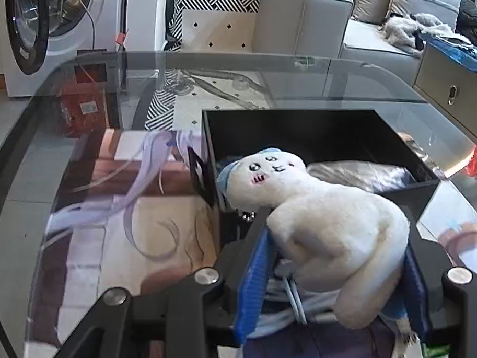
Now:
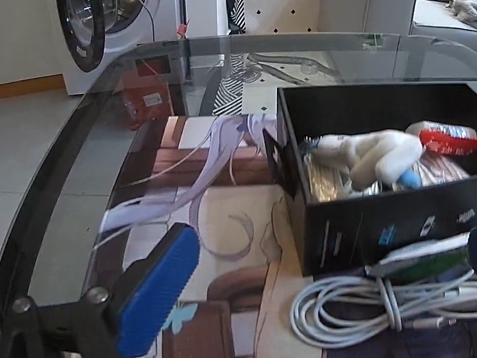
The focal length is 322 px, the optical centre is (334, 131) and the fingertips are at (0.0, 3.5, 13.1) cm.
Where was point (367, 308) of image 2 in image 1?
[275, 304]
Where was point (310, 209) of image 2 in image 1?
[223, 216]
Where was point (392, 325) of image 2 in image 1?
[297, 319]
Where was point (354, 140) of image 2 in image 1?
[266, 159]
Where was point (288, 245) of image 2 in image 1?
[208, 249]
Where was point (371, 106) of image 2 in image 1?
[286, 129]
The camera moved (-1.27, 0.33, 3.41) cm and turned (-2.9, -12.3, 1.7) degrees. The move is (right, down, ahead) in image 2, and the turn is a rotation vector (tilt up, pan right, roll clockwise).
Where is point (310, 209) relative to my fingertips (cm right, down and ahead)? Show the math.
In image 1: (223, 216)
Lens distortion: too large to triangulate
Depth ≈ 15.2 cm
Right of the camera = (x − centre x) × depth ÷ focal length = (310 − 334) × 15.2 ÷ 322 = -1.1 cm
Down from the camera = (y − centre y) × depth ÷ focal length = (209 − 131) × 15.2 ÷ 322 = 3.7 cm
From the fingertips = (right, down, depth) − fingertips = (-1.1, 3.7, 15.2) − (0.0, 3.5, 13.1) = (-1.1, 0.2, 2.1) cm
Would the fingertips close on that exact spot? no
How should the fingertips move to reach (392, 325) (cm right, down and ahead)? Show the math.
In image 1: (297, 319)
Lens distortion: too large to triangulate
Depth ≈ 15.5 cm
Right of the camera ≈ 3.2 cm
Down from the camera ≈ 10.9 cm
From the fingertips = (right, down, depth) − fingertips = (3.2, 10.9, 15.5) − (0.0, 3.5, 13.1) = (3.2, 7.4, 2.4) cm
Would the fingertips close on that exact spot? no
